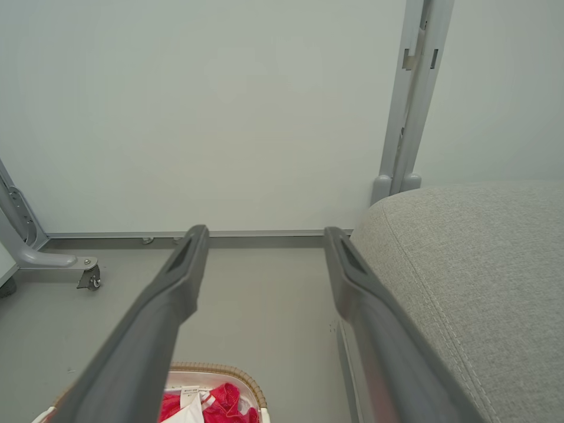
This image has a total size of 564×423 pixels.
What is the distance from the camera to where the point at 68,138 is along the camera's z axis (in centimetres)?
60.8

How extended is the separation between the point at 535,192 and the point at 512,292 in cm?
18.7

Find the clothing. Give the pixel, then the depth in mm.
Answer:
[226,400], 386 mm

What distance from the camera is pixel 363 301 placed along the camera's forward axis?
0.08 metres

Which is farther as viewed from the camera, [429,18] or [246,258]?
[246,258]

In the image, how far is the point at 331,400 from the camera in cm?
48.2

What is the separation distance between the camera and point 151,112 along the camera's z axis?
0.59 m

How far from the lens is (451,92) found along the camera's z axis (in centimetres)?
58.0

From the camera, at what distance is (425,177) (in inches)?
26.67

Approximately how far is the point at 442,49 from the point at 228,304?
66.3cm

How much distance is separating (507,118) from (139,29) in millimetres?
738

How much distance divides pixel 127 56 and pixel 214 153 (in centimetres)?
25.3

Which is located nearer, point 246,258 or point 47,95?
point 47,95

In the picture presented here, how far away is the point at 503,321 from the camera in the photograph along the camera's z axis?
0.775 ft

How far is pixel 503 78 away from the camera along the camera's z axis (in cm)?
56.4

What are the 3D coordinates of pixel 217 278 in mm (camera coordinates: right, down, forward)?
(-163, 168, 713)

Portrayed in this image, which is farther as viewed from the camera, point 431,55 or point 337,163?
point 337,163

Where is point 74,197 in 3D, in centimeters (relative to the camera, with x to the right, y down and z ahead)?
(-53.3, -3.7, 69.0)
